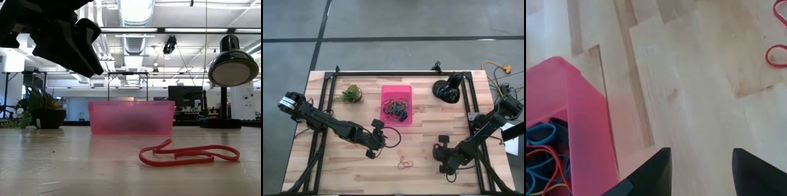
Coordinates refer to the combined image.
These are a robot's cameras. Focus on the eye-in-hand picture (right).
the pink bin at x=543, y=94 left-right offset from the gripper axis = Left 0.16 m.
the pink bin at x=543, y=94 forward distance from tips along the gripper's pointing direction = 0.15 m.
